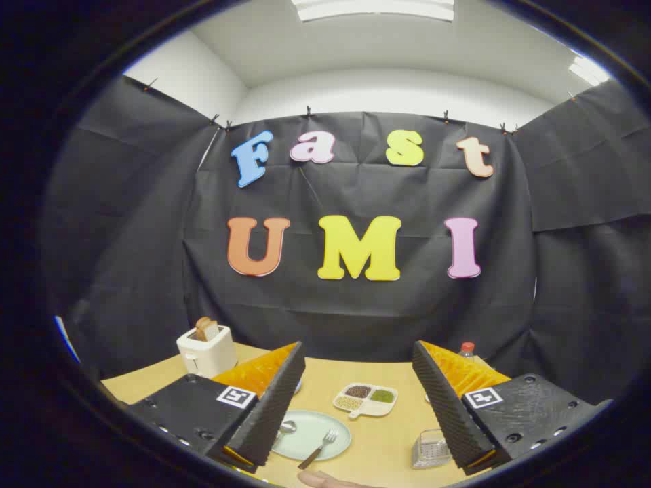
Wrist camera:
From the lens, the small white tray at <365, 399> is about 43cm away.
Measured in 3D, the distance from the white toaster at <207, 352> to the red-capped bottle at <466, 350> is 64cm.
The red-capped bottle at <466, 350> appears at a camera distance of 36cm.
distance from the small white tray at <365, 399> to the point at <250, 112> is roughly 185cm
The point at <278, 114> is more remote from the camera than the white toaster at <207, 352> by 71cm.
From the lens, the point at <289, 215> is about 95cm away.
The range from the camera to the point at <308, 331> is 85cm.
Of the point at <381, 259> and the point at <250, 112>, the one in front from the camera's view is the point at <381, 259>.
